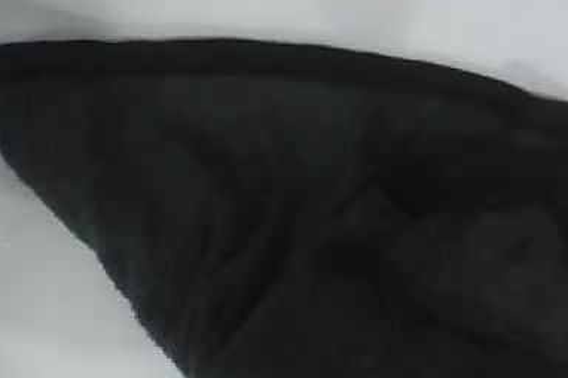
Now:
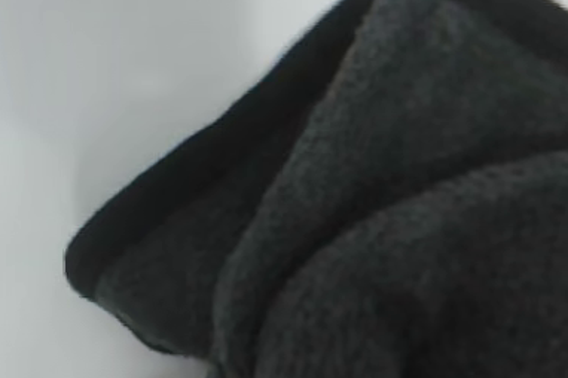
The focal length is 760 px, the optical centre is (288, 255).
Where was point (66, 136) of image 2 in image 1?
out of view
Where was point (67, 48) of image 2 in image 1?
out of view
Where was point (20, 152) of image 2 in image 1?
out of view
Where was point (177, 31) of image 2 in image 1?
out of view
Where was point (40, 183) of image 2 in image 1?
out of view
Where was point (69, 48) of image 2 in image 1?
out of view
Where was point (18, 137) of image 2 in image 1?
out of view
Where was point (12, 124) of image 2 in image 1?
out of view
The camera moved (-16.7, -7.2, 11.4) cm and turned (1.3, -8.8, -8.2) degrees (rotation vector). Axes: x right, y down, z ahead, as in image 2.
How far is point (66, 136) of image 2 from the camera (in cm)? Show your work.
Match in image 1: out of view, so can't triangulate
Depth by eye ≈ 13.3 cm
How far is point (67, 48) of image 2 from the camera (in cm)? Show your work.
Match in image 1: out of view, so can't triangulate
Depth by eye ≈ 13.1 cm
